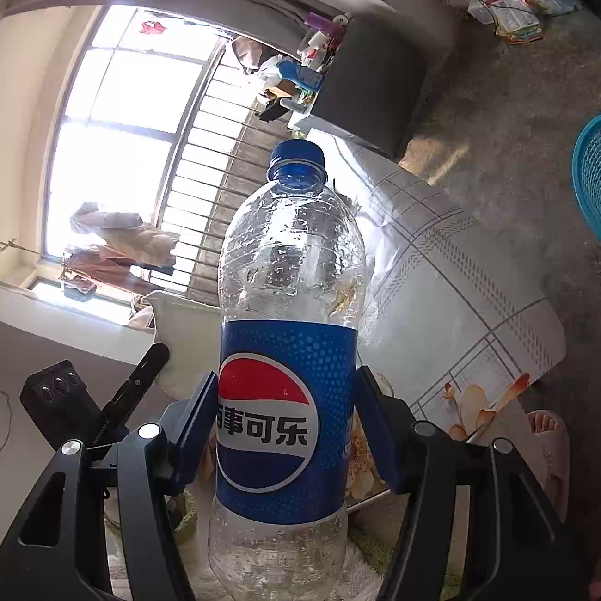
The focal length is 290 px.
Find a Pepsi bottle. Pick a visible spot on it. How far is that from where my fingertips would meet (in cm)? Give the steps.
Where the fingertips would meet: pixel (287, 384), depth ~ 12.9 cm
Pepsi bottle: pixel (291, 270), depth ~ 10.2 cm
Forward = object depth - fingertip depth = 10.2 - 12.9 = -2.7 cm
Right of the fingertips ~ 0.1 cm
Down from the fingertips ~ -4.9 cm
Distance = sqrt(forward**2 + right**2 + down**2) = sqrt((-2.7)**2 + 0.1**2 + (-4.9)**2) = 5.6 cm
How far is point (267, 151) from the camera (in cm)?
219.6
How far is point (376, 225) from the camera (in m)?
0.253
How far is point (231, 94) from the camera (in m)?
1.831
